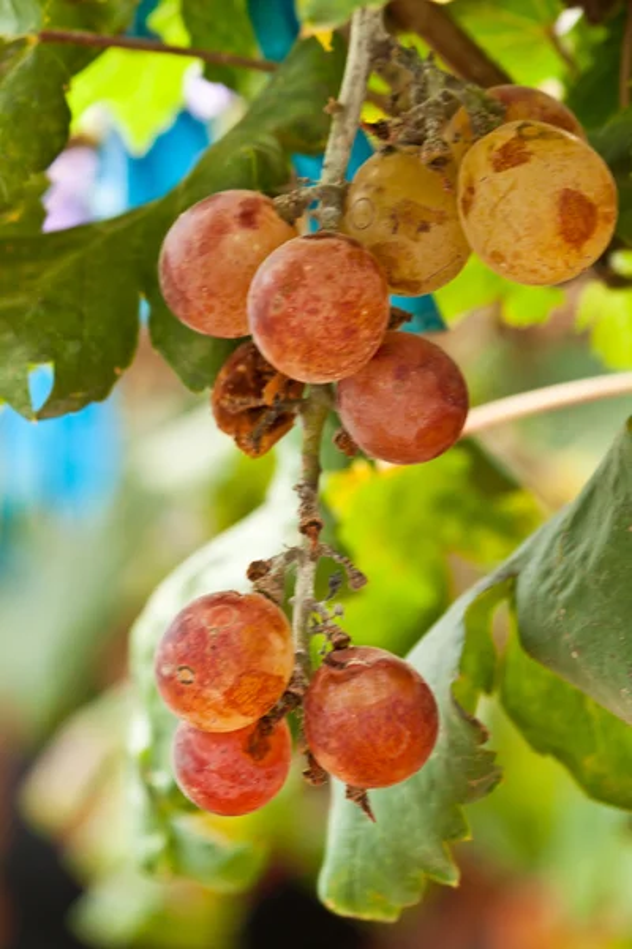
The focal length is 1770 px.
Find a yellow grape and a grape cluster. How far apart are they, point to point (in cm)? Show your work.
Yellow grape: pixel (536, 203), depth ~ 19.8 cm
Grape cluster: pixel (378, 408), depth ~ 20.1 cm
Gap in the image plane ~ 2.9 cm
Depth gap = 20.1 - 19.8 = 0.3 cm
Straight-line distance = sqrt(gap in the image plane**2 + depth gap**2) = sqrt(2.9**2 + 0.3**2) = 2.9 cm
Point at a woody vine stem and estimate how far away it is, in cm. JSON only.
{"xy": [321, 393], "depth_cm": 21.0}
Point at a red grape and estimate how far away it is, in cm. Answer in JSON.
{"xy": [218, 260], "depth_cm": 20.5}
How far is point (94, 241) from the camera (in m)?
0.26
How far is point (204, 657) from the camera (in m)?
0.19
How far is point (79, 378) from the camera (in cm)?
24.6
